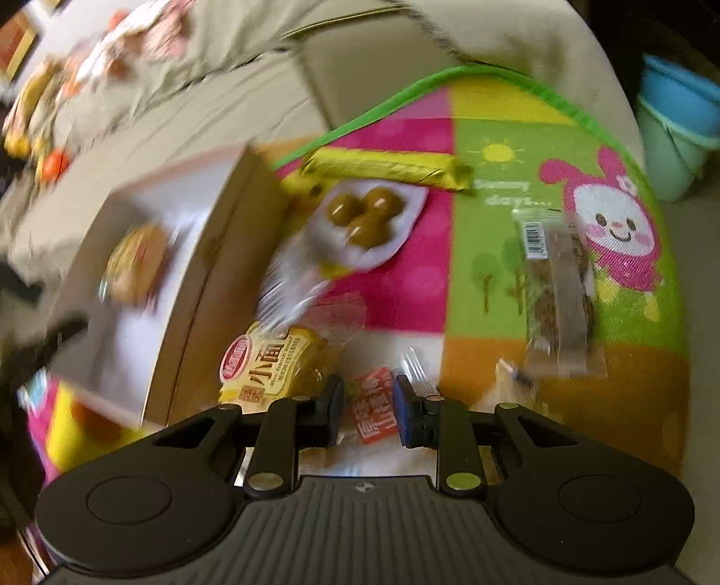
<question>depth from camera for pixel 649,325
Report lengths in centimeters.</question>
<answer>roughly 15.2 cm</answer>
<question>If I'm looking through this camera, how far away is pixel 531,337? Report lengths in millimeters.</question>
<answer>roughly 167 mm</answer>
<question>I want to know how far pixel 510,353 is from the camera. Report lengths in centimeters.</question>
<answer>roughly 16.8 cm</answer>
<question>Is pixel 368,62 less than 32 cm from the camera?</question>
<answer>yes</answer>
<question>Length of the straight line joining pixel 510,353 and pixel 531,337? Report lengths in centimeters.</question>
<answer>roughly 1.5 cm</answer>
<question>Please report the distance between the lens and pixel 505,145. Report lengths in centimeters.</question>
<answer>roughly 24.2 cm</answer>
